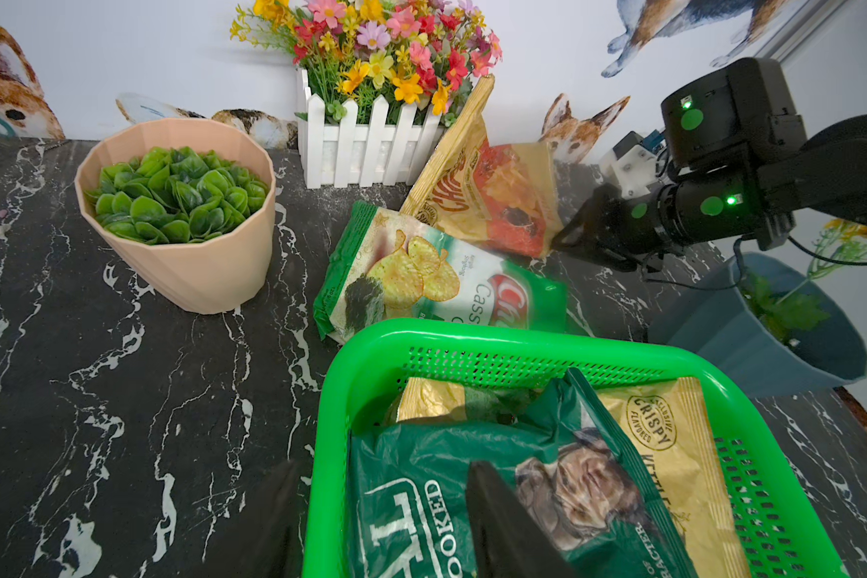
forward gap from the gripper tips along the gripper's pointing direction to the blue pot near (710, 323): 0.229 metres
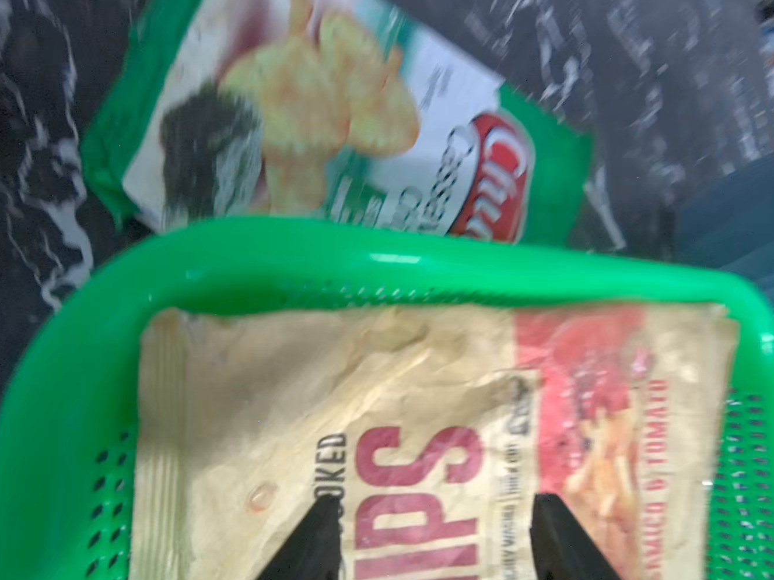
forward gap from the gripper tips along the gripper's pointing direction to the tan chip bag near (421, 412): 0.063 metres
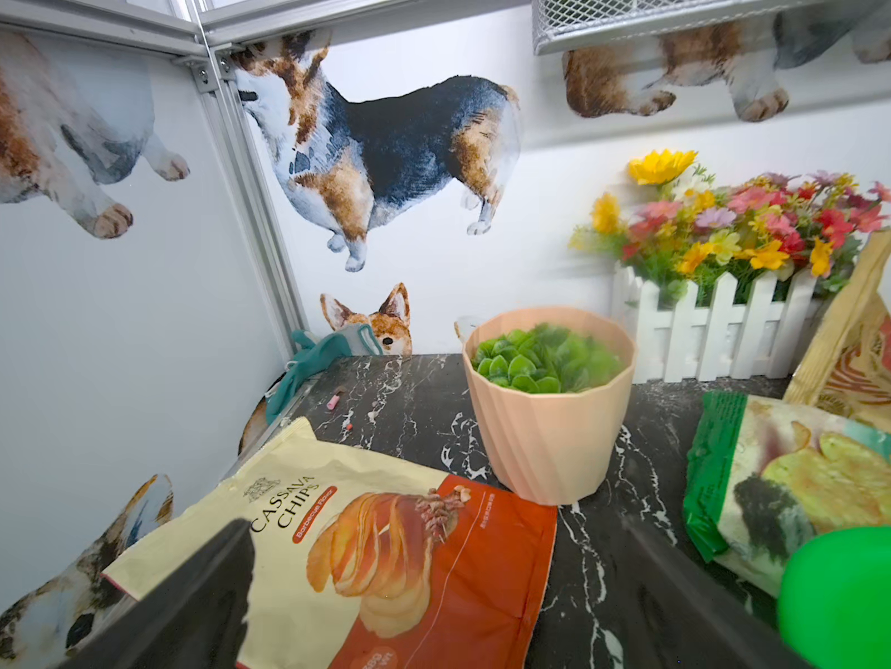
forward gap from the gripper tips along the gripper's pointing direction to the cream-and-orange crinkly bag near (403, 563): 0.113 metres
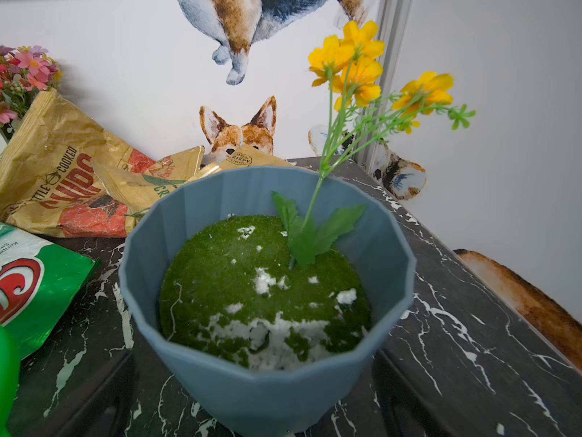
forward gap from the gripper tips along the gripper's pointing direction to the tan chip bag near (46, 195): 0.280 metres
